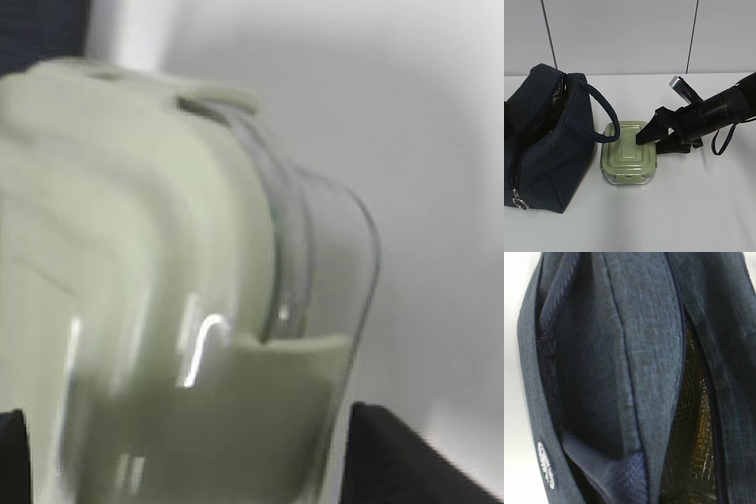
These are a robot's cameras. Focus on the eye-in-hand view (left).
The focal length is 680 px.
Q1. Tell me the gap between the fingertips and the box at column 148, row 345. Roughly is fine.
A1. about 1 in

